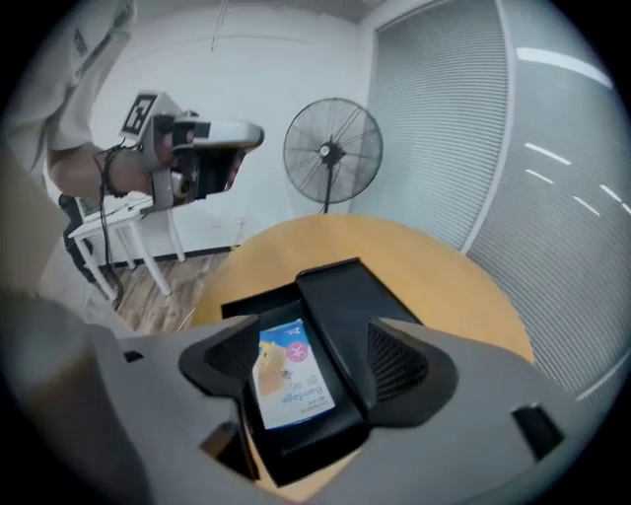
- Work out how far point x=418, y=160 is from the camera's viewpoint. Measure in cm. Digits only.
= 74.6
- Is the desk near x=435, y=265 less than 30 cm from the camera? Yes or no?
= no
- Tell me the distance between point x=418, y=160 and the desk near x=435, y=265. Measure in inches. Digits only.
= 28.9
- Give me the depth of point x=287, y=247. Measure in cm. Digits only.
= 45.2
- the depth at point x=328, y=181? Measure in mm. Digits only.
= 1162
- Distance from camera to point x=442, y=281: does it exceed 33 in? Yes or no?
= no
